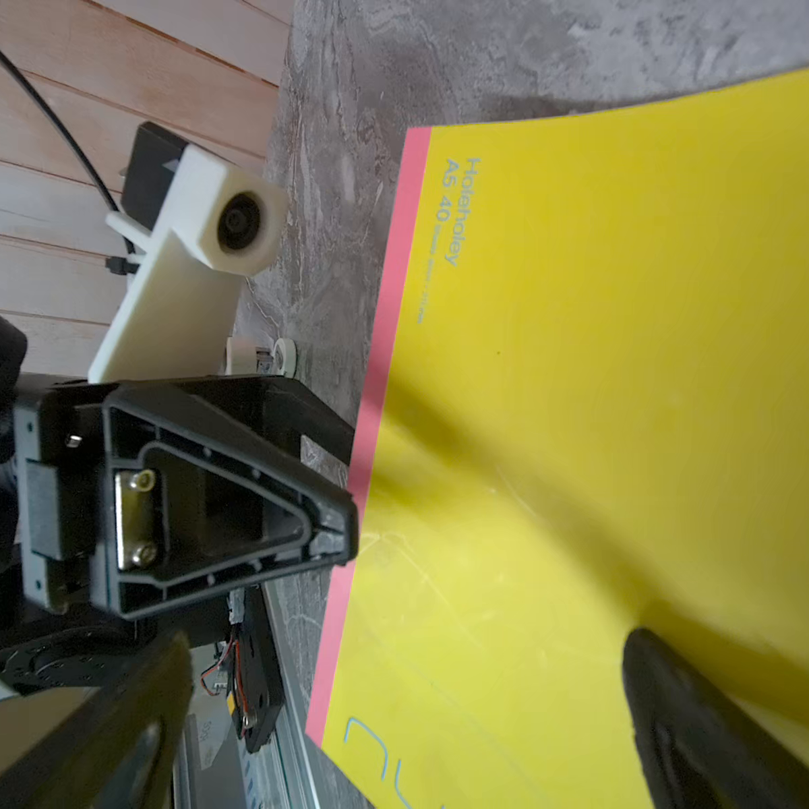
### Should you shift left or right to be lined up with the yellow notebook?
right

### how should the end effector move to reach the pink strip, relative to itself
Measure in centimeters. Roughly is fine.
right 0, up 9, forward 10

